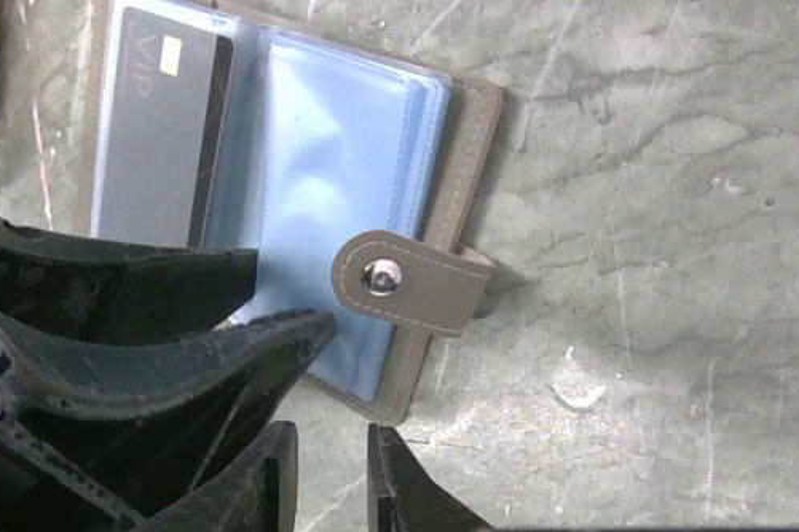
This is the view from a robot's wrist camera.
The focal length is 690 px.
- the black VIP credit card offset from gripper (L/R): Left 54 millimetres
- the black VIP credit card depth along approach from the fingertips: 134 millimetres
